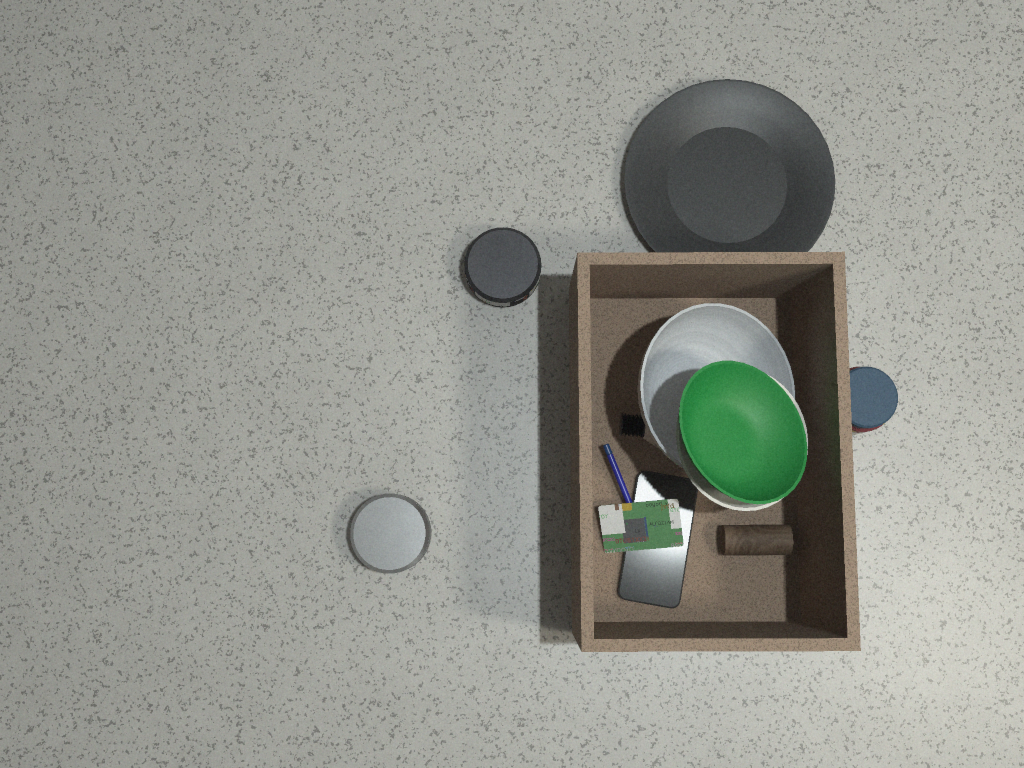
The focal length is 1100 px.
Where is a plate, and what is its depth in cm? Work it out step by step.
Position in the image: (729, 172)
Endpoints: (626, 165), (833, 165)
Apparent span = 833 - 626 = 207 px
True span ≈ 23.3 cm
Depth = focal length · true span / apparent span = 1100 · 23.3 / 207 = 123.8 cm
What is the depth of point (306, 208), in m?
1.247
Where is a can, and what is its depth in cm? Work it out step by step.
Position in the image: (502, 267)
Endpoints: (502, 227), (502, 307)
Apparent span = 307 - 227 = 80 px
True span ≈ 8.9 cm
Depth = focal length · true span / apparent span = 1100 · 8.9 / 80 = 122.4 cm
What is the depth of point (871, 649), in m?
1.187
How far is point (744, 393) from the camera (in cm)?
109.8
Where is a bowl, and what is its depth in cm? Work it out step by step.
Position in the image: (742, 432)
Endpoints: (690, 380), (795, 485)
Apparent span = √((795 - 690)² + (485 - 380)²) = 148 px
True span ≈ 14.3 cm
Depth = focal length · true span / apparent span = 1100 · 14.3 / 148 = 106.3 cm
